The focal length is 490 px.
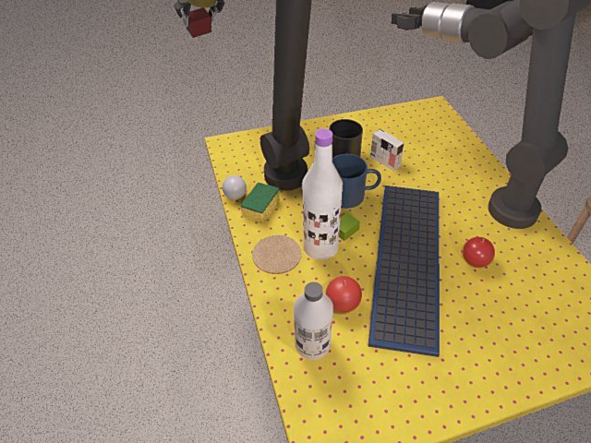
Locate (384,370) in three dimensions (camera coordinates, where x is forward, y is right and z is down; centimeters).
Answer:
(87.3, 15.9, 26.6)

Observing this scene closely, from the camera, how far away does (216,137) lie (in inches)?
52.95

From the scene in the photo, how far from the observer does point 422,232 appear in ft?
3.523

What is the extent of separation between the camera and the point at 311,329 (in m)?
0.818

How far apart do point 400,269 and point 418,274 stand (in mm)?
38

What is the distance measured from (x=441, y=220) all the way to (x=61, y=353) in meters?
1.374

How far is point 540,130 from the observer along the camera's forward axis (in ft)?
3.087

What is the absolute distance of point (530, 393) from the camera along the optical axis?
0.835m

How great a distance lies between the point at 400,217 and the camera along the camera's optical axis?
1.106 m

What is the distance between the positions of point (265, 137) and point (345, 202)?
9.28 inches

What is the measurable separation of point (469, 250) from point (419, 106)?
0.592 meters

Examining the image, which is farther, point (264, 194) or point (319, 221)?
point (264, 194)

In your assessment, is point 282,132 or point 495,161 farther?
point 495,161

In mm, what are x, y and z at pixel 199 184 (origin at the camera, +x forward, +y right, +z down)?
(2320, -443, -173)

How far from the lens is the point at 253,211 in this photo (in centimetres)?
110.6

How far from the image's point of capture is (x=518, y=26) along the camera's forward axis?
886 mm

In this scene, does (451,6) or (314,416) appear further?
(451,6)
